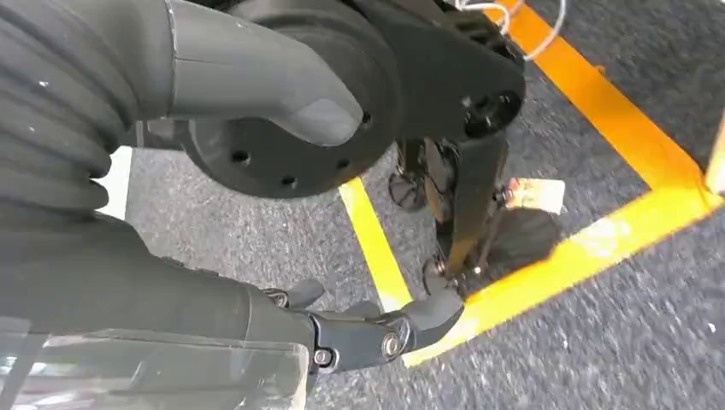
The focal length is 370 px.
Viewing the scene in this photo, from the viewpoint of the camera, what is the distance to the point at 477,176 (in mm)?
339

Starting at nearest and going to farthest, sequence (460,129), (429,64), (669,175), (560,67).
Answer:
(429,64) < (460,129) < (669,175) < (560,67)

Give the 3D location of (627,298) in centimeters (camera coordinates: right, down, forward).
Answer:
(32.5, 11.2, 45.2)

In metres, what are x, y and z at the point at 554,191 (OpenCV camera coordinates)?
(0.279, -0.023, 0.537)

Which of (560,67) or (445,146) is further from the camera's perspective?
(560,67)

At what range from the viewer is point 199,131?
0.525 ft

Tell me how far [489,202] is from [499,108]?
135 mm

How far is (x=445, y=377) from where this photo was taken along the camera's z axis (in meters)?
0.543

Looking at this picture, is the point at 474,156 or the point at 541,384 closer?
the point at 474,156

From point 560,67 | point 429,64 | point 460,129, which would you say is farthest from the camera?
point 560,67

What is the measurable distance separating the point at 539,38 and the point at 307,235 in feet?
1.897

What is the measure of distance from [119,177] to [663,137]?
1.713 m

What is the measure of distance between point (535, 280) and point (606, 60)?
13.90 inches

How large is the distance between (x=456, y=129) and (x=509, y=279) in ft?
1.112

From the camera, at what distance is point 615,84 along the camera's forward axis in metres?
0.538

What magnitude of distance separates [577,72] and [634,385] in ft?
1.461

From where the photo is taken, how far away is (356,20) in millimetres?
158

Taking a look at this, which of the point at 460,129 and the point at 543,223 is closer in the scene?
the point at 460,129

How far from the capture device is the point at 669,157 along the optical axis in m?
0.473

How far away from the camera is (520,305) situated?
1.692 feet

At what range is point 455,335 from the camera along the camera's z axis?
1.820 ft

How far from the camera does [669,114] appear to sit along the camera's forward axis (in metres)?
0.488

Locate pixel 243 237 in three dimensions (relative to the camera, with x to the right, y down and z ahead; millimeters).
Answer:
(-302, 74, 930)
